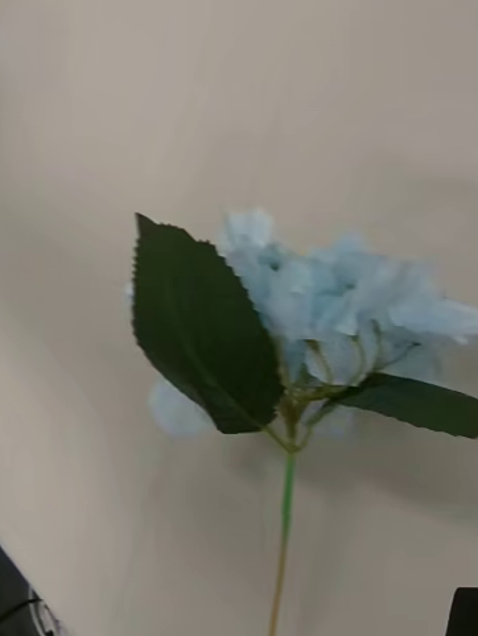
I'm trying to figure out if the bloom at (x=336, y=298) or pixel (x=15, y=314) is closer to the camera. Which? The bloom at (x=336, y=298).
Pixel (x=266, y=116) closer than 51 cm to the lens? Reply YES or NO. YES.
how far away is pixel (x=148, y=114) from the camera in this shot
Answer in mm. Around 401 mm.
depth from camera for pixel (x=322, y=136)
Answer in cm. Around 30.9 cm.
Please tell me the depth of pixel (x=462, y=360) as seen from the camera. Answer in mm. Around 254 mm.
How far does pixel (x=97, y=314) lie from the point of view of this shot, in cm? Around 42.2 cm.
